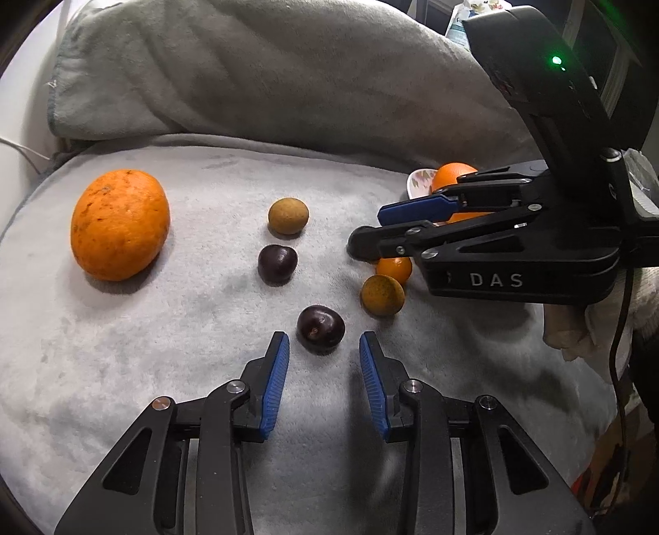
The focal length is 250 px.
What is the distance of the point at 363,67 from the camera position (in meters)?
0.184

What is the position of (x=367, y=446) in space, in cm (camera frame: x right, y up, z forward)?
(2.1, -8.6, 10.4)

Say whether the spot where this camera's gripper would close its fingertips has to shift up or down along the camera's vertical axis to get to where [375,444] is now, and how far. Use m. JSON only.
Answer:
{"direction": "down", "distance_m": 0.051}

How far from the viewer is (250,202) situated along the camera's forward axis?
0.191 m

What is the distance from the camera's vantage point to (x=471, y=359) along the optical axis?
151 mm

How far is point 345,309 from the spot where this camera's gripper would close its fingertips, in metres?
0.030

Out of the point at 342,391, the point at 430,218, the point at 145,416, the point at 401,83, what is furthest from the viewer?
the point at 401,83

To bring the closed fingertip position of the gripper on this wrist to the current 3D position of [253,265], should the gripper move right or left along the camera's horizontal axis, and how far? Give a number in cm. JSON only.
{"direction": "left", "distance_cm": 4.5}

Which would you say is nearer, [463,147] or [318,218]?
[318,218]

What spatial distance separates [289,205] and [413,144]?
199 millimetres

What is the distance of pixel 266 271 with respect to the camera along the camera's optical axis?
0.145m

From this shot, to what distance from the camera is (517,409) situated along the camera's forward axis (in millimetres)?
128

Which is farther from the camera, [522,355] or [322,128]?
[322,128]

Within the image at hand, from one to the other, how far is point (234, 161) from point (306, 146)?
0.088 meters

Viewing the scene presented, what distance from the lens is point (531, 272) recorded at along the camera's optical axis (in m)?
0.061

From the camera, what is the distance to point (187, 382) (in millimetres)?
102

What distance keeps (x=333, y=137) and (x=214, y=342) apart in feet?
0.792

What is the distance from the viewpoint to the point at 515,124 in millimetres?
240

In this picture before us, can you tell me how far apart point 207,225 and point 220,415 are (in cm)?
14.1

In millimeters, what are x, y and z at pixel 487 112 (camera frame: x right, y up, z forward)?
(211, 209, 228)

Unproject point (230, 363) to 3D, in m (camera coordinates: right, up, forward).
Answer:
(-0.048, -0.045, 0.116)

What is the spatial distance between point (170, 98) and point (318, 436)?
0.320 meters

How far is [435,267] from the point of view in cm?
8.8

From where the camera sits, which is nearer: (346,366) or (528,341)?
(346,366)

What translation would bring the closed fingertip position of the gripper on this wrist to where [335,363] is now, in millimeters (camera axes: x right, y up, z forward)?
(6, -14, 0)

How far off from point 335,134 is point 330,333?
0.734 ft

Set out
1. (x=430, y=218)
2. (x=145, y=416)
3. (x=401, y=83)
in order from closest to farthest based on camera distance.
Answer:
(x=145, y=416) < (x=430, y=218) < (x=401, y=83)
